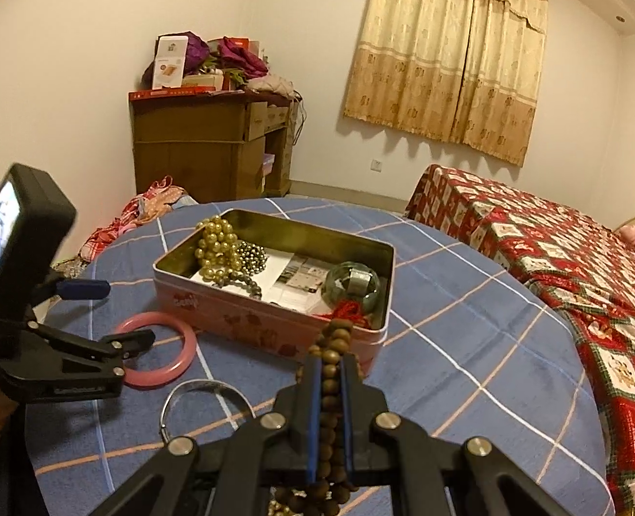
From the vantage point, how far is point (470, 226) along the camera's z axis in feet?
2.723

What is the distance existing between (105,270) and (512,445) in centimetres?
42.4

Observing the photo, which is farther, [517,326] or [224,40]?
[224,40]

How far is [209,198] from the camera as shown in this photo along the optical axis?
129.4 cm

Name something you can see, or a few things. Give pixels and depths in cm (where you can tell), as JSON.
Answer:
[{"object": "silver bangle", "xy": [190, 386]}, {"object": "pink bangle", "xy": [181, 330]}, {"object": "red quilt", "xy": [604, 296]}, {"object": "brown cabinet", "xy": [200, 151], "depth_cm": 118.6}, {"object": "brown wooden bead strand", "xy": [336, 340]}, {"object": "pink tin box", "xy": [258, 318], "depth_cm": 21.4}]

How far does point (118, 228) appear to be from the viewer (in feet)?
3.610

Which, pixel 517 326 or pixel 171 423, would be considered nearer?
pixel 171 423

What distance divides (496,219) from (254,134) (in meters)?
1.043

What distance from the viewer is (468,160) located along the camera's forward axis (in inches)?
84.42

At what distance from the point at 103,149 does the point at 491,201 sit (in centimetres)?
154.3

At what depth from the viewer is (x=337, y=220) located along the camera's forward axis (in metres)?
0.463

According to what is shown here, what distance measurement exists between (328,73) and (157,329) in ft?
7.545

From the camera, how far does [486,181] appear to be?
123.7 centimetres

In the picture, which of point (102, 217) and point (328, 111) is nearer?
point (102, 217)

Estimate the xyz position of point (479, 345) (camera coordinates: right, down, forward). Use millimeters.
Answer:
(164, 85, 260)

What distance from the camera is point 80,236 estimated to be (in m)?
0.953

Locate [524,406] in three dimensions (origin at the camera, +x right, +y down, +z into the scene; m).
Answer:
(0.181, 0.125, 0.189)

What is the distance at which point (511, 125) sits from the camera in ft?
6.051
